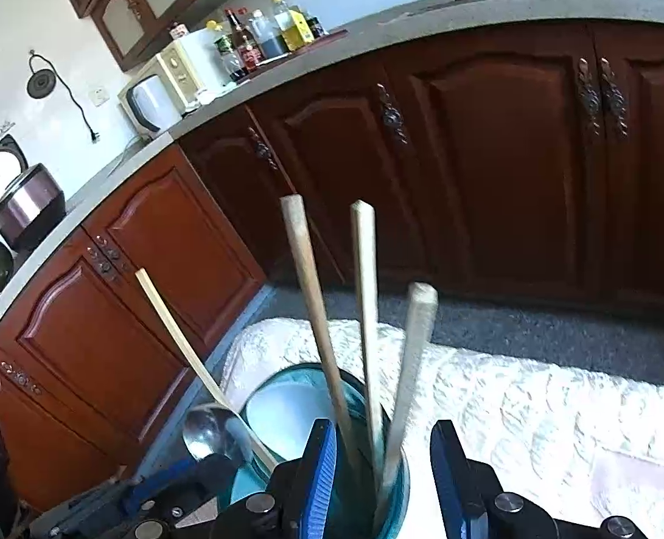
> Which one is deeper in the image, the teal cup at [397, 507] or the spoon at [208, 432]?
spoon
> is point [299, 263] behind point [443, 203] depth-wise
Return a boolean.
false
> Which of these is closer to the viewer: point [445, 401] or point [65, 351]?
point [445, 401]
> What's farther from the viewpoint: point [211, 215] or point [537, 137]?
point [211, 215]
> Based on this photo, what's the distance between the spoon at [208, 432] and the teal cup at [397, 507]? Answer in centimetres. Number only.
11.1
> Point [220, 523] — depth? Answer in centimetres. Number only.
6.7
